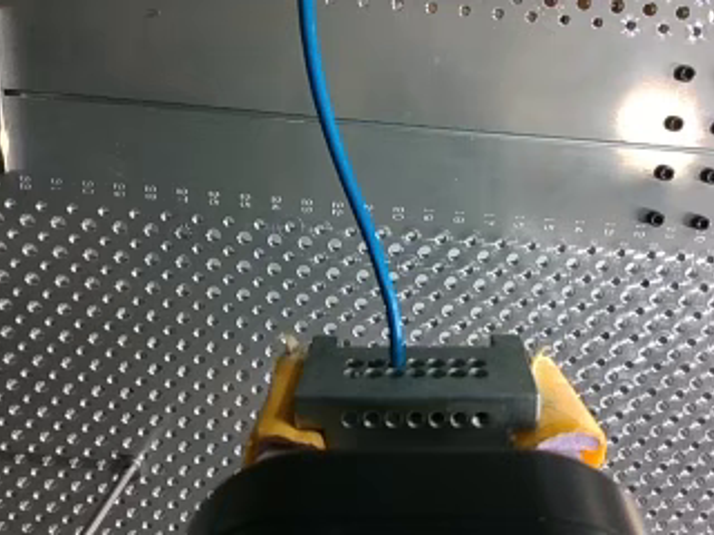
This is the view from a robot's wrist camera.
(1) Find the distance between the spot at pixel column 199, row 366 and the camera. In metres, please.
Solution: 0.478m.
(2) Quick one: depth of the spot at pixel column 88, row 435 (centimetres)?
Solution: 49.9cm.
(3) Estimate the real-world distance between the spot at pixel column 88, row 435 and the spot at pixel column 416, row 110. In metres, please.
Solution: 0.328m.
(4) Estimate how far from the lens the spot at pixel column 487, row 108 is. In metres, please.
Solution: 0.417m.
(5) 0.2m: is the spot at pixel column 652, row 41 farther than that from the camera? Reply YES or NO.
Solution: YES.
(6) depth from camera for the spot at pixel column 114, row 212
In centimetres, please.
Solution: 45.0cm.
